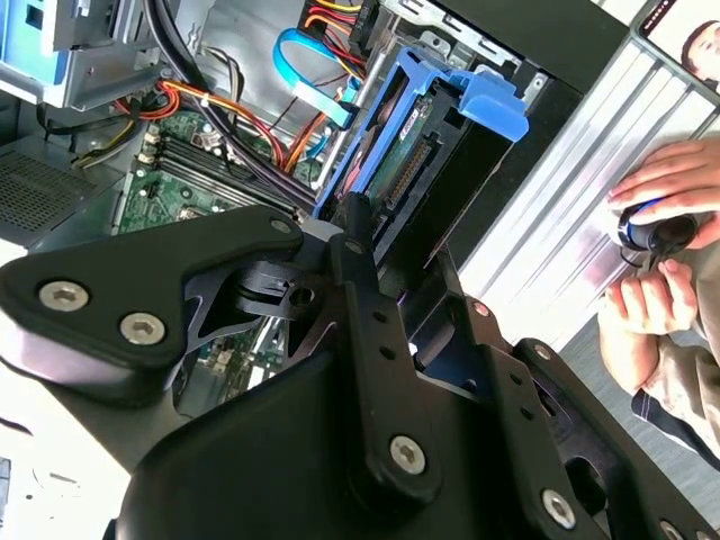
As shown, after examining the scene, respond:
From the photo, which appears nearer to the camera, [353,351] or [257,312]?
[353,351]

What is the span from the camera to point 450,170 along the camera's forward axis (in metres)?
0.130

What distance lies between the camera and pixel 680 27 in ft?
1.199

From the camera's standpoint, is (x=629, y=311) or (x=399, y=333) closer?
(x=399, y=333)

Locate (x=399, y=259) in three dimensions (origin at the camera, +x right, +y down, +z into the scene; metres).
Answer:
(0.013, -0.003, 0.142)

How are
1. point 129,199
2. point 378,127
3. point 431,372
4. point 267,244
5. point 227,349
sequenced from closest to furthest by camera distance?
point 267,244
point 431,372
point 378,127
point 129,199
point 227,349

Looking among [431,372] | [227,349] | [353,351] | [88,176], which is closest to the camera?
[353,351]

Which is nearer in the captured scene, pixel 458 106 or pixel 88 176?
pixel 458 106

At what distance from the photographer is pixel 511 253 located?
0.482m

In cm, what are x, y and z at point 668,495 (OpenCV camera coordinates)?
(6.0, 4.5, 8.6)

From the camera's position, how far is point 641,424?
1936 millimetres

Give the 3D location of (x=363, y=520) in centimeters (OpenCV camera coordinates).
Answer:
(0.1, 3.4, 6.0)

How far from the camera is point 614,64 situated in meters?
0.389

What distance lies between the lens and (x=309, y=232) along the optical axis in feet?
0.396

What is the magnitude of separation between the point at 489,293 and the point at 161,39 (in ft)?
1.302

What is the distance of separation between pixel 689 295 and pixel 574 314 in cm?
12.8

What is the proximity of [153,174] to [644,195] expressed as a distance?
46.2 centimetres

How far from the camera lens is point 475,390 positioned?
98 mm

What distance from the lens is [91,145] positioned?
1.321ft

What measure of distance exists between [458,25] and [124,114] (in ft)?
0.953

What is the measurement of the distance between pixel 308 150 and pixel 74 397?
315 mm

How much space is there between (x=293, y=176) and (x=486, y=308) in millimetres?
266

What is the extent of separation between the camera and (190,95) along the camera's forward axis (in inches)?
11.97
